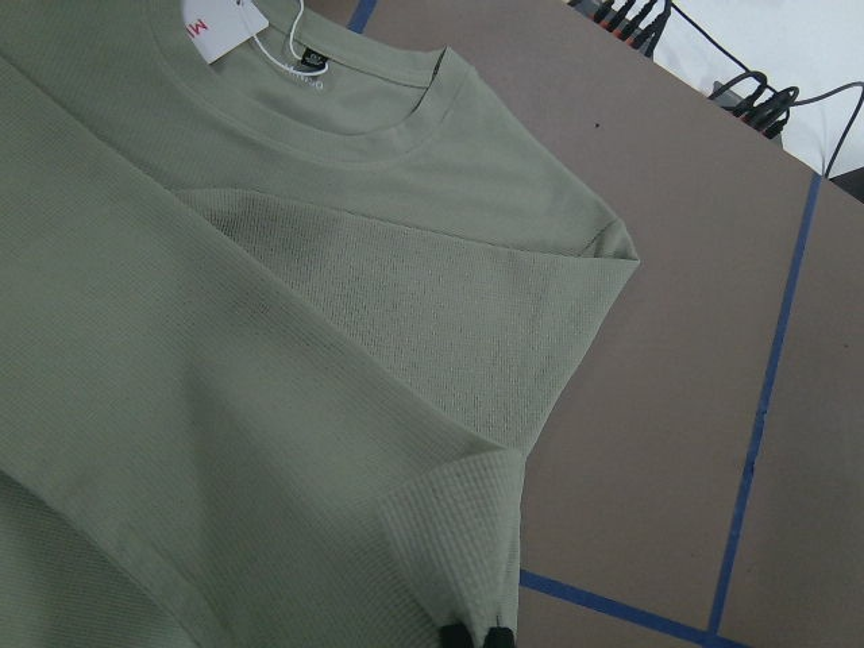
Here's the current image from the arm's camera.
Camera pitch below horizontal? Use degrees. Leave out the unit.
68
